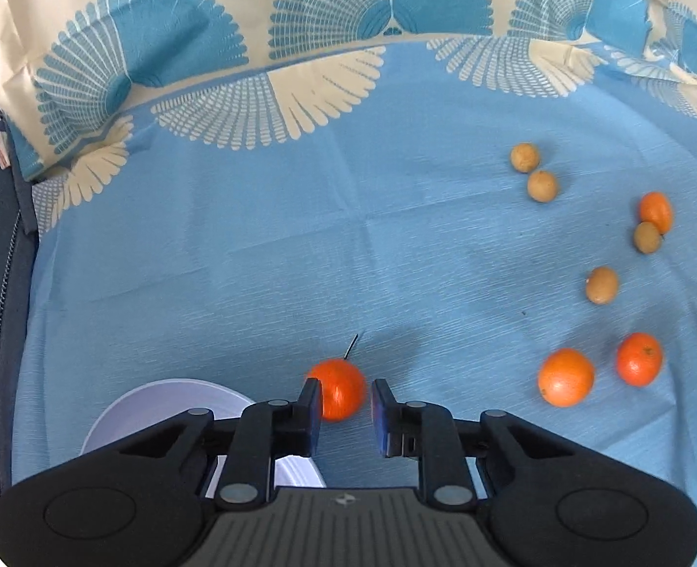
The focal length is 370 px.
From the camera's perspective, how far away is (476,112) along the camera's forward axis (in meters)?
0.311

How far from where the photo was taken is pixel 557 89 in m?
0.317

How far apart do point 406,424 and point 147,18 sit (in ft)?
1.352

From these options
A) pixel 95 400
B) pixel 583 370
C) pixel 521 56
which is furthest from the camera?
pixel 521 56

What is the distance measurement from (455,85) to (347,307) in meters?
0.260

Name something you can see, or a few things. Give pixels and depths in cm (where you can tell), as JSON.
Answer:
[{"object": "white bowl", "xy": [163, 408]}, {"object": "small orange fruit", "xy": [342, 389], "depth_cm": 19.8}]

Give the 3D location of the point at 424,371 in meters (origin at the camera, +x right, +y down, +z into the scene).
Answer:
(0.048, 0.056, 0.225)

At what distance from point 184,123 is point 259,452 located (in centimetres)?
36.2

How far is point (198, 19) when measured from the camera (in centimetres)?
27.8

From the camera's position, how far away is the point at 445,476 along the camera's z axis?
65 mm

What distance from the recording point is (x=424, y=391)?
220 mm

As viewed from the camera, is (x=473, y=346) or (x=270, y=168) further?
(x=270, y=168)

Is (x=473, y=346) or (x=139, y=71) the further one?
(x=139, y=71)

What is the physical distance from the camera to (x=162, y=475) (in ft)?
0.193

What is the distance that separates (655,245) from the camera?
230mm

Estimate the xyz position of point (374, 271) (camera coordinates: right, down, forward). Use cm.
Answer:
(1.9, -0.8, 25.6)

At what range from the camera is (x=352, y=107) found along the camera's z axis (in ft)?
1.065

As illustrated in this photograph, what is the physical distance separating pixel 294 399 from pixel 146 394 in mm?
101
